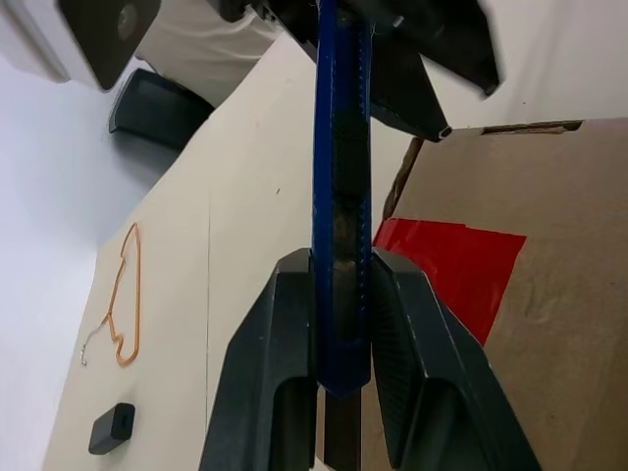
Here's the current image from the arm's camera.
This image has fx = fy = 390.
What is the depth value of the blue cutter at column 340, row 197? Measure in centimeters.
8.9 centimeters
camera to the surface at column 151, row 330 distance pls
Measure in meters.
0.457 meters
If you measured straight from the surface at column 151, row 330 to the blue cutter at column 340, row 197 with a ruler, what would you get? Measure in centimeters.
43.5 centimeters
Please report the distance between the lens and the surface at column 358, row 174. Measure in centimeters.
9.1 centimeters
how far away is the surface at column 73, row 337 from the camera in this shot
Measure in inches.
26.3 inches
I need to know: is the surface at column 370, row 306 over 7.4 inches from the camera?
no
